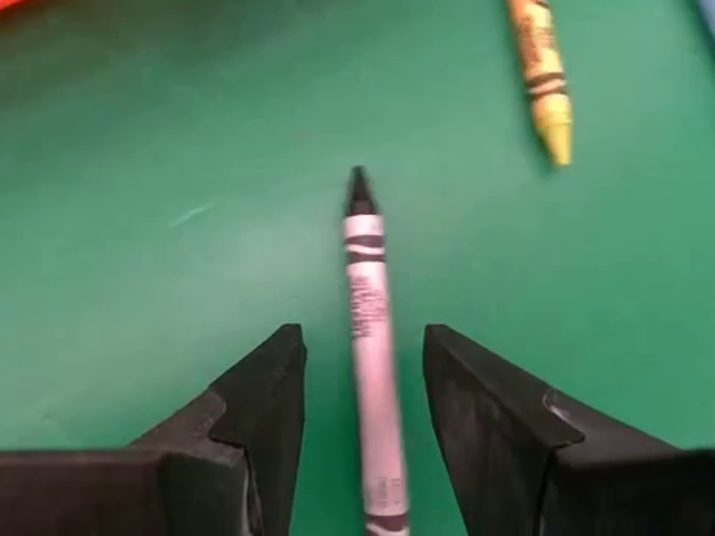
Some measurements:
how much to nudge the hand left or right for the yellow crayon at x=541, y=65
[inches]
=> Right by 1.9 in
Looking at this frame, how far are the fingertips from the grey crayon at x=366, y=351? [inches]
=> 0.2 in
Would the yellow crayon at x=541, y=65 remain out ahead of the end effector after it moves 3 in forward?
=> Nope
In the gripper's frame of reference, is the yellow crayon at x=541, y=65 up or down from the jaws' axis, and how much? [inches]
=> Up by 2.3 in
